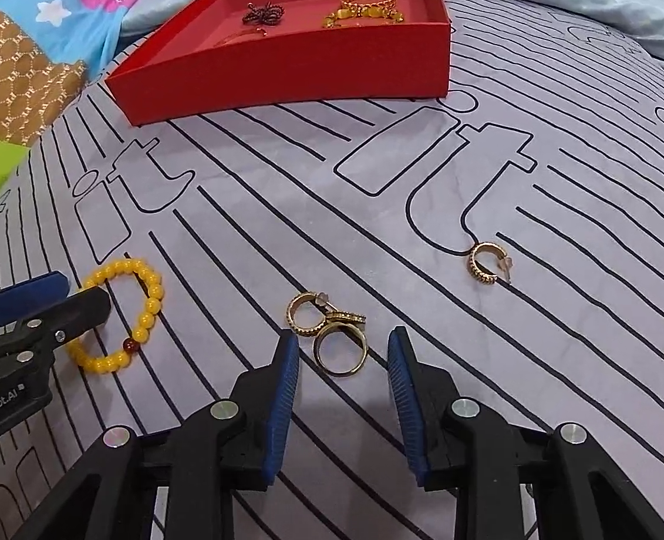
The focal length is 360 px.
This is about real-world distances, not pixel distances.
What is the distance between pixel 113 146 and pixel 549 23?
415mm

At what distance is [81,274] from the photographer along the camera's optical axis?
17.8cm

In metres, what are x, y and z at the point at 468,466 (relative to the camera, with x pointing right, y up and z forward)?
(0.027, -0.040, 0.062)

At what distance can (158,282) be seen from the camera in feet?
0.533

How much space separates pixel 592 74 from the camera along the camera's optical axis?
0.649 feet

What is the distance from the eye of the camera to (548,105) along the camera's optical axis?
0.183 meters

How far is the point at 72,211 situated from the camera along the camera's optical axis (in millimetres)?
209

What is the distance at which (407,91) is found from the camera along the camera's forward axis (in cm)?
19.6

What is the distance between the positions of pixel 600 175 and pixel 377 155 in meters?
0.124

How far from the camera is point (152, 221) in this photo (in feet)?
0.613

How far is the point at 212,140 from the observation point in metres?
0.212

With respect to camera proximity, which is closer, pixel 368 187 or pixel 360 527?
pixel 360 527

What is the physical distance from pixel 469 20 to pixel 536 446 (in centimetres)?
33.5

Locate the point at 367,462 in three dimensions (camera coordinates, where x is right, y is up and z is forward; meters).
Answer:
(0.012, -0.066, 0.112)

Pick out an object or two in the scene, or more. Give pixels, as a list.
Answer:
- single gold hoop earring [485,261]

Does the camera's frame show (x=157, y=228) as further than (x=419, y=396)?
Yes

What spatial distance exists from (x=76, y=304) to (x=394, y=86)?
206 millimetres

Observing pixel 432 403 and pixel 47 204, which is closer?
pixel 432 403
